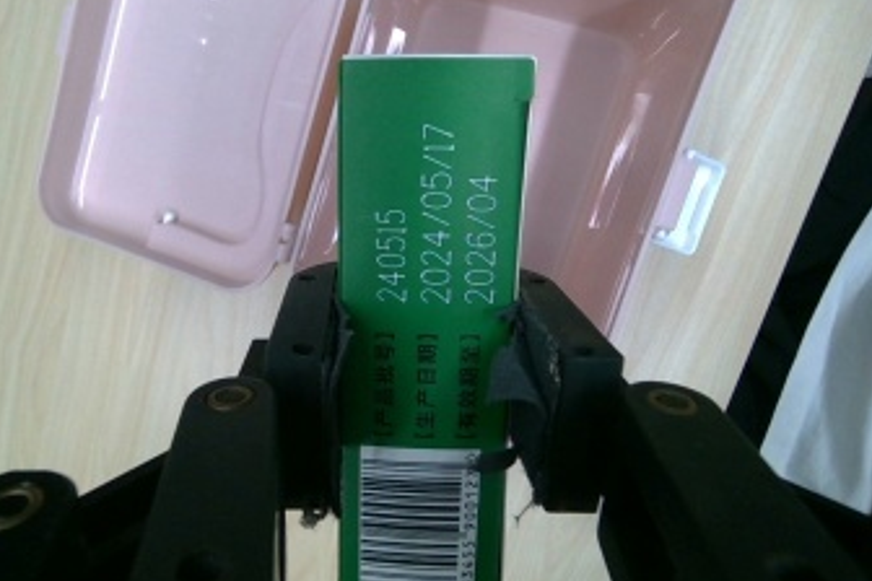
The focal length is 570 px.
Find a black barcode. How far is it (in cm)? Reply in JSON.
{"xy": [419, 483], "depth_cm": 9.5}
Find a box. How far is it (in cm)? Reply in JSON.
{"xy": [188, 175], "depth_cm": 32.4}
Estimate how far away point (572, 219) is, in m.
0.378
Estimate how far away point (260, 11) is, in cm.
30.4
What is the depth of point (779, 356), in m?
0.424
